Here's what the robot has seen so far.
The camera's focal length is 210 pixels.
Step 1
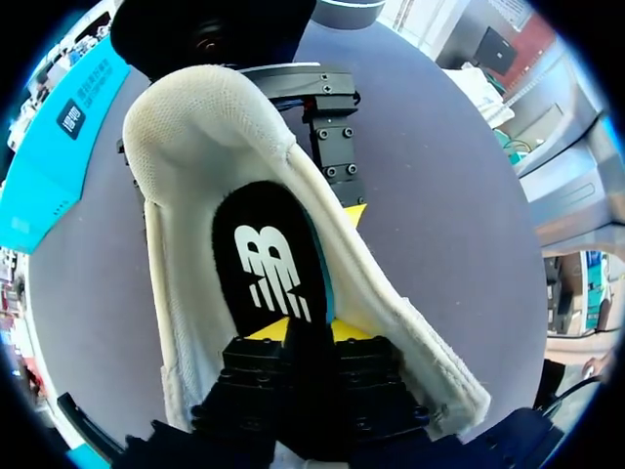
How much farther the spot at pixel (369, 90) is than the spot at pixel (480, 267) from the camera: 0.036 metres.
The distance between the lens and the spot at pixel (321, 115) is 0.090 metres.
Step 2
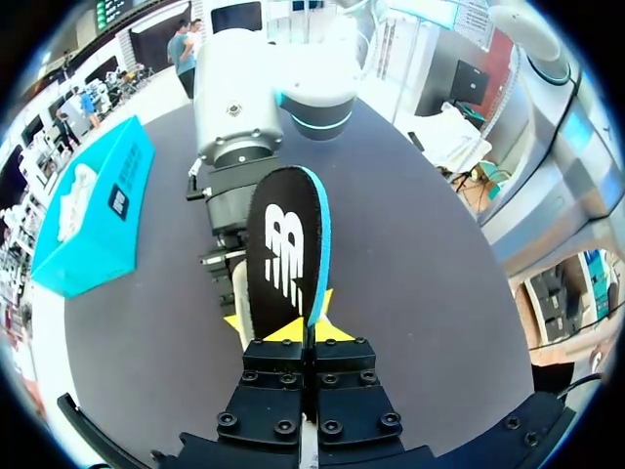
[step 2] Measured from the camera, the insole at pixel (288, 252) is 0.106 metres away.
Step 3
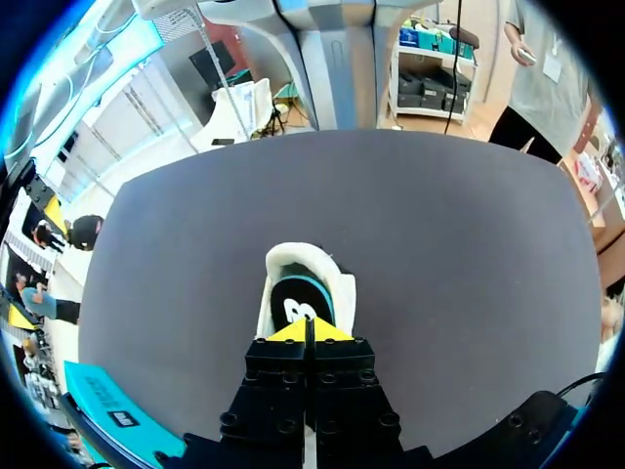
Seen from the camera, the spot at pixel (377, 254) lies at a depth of 0.264 metres.
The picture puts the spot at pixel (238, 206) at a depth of 0.350 metres.
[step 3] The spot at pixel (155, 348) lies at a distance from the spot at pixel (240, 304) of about 0.212 metres.
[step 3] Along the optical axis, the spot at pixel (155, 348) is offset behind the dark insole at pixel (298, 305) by 0.085 metres.
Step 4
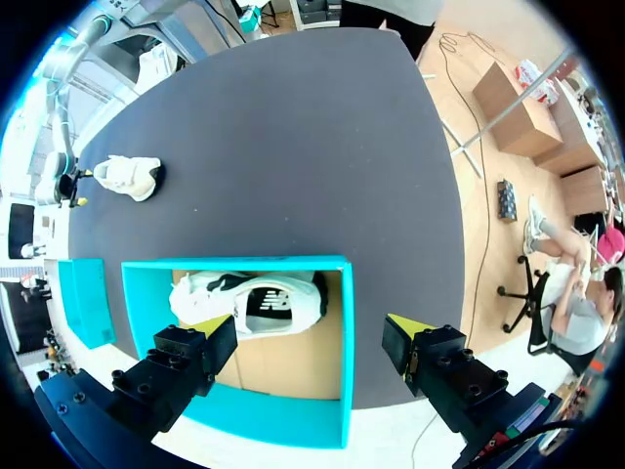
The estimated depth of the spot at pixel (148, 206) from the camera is 0.400 metres.
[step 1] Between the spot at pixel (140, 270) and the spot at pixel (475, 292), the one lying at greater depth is the spot at pixel (475, 292).
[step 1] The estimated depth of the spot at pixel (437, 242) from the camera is 0.158 metres.
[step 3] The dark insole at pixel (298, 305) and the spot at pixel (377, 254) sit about 0.140 metres from each other.
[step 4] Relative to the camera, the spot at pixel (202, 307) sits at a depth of 0.280 metres.
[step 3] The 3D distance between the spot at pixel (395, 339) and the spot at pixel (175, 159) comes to 2.738 metres.
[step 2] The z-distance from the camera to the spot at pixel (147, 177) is 0.366 metres.
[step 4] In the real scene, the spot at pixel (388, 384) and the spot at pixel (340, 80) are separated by 0.643 metres, point to point.
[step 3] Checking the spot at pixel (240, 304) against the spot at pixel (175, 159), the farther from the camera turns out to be the spot at pixel (175, 159).
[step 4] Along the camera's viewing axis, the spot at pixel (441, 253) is 0.317 metres out.
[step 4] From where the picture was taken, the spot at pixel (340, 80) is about 0.349 metres away.
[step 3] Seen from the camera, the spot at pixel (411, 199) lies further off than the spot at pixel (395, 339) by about 0.078 metres.
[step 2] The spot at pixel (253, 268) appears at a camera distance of 0.125 metres.
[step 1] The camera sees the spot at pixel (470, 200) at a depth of 0.173 metres.
